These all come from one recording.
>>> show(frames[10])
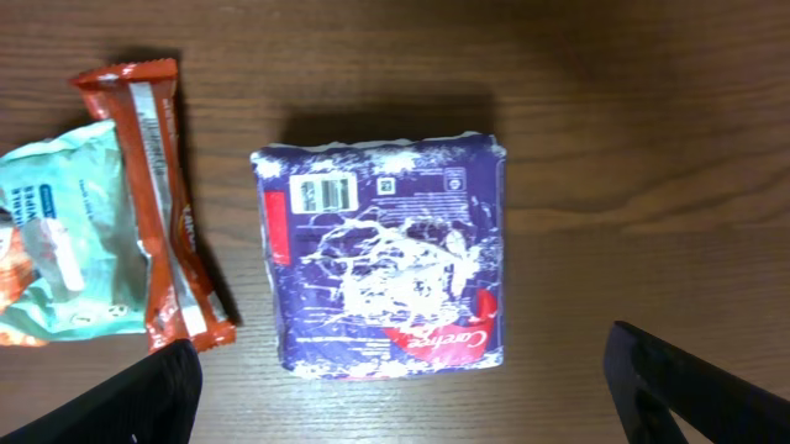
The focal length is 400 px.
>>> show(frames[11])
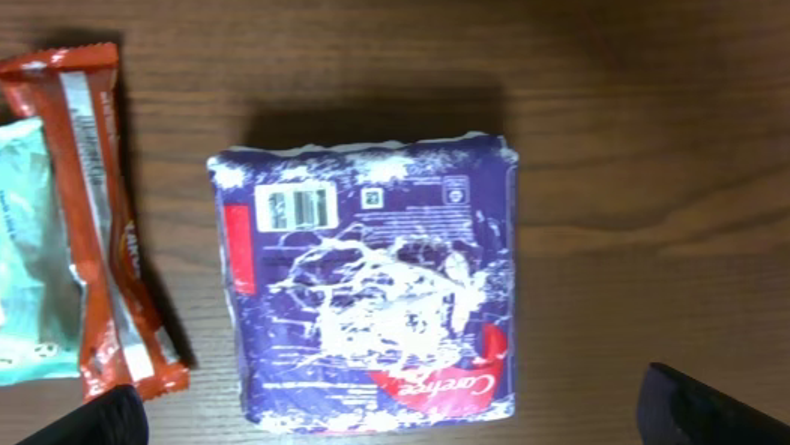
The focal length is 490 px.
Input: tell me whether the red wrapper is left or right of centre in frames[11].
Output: left
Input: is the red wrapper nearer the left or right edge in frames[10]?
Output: left
